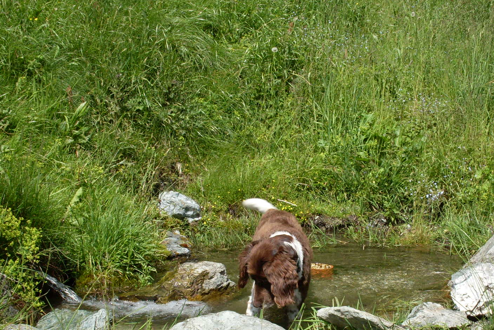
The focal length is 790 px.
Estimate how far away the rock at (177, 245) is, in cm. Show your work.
Opposite edges: (161, 243), (190, 243)
Physical size ≈ 16.5 cm
Size in the image = 190 - 161 = 29 px
Depth = focal length * physical size / size in the image = 790 * 16.5 / 29 = 449.5 cm
